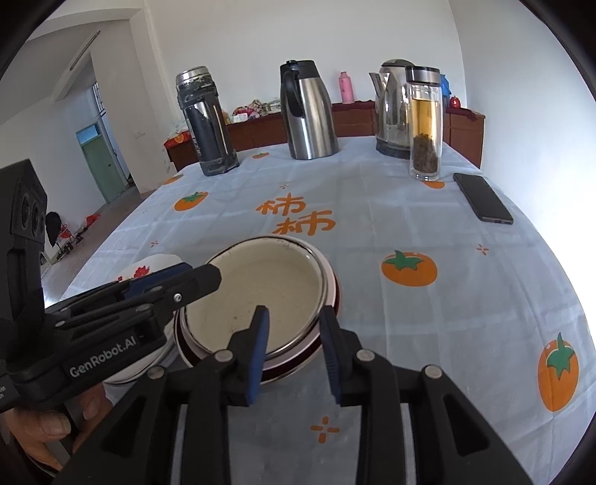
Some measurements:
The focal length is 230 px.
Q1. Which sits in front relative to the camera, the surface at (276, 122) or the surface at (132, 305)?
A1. surface at (132, 305)

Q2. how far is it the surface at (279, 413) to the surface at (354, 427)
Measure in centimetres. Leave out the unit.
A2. 5.7

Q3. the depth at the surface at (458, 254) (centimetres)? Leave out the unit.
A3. 21.8

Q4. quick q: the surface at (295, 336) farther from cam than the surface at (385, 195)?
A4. No.

